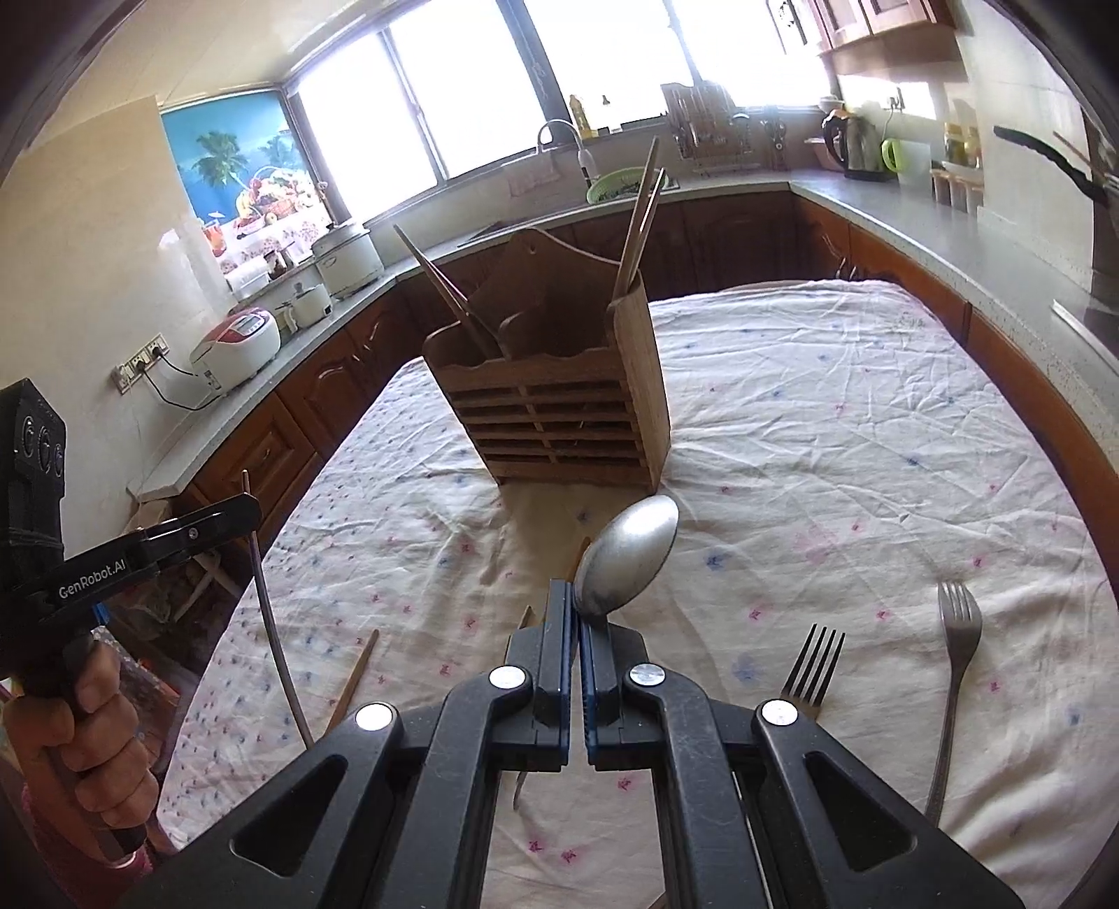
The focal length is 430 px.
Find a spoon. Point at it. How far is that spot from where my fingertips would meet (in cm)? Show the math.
Where the fingertips would meet: pixel (572, 598), depth ≈ 12.9 cm
Spoon: pixel (631, 547), depth ≈ 10.0 cm
Forward = object depth - fingertip depth = 10.0 - 12.9 = -2.9 cm
Right of the fingertips ≈ 1.4 cm
Down from the fingertips ≈ -2.0 cm
Total distance = √(forward² + right² + down²) = √((-2.9)² + 1.4² + (-2.0)²) = 3.8 cm
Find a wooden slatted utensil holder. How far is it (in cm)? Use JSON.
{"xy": [573, 405], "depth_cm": 27.8}
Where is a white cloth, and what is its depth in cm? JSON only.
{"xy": [845, 465], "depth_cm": 26.2}
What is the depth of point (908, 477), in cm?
23.2
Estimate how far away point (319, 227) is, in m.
1.773
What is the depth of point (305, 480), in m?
1.071
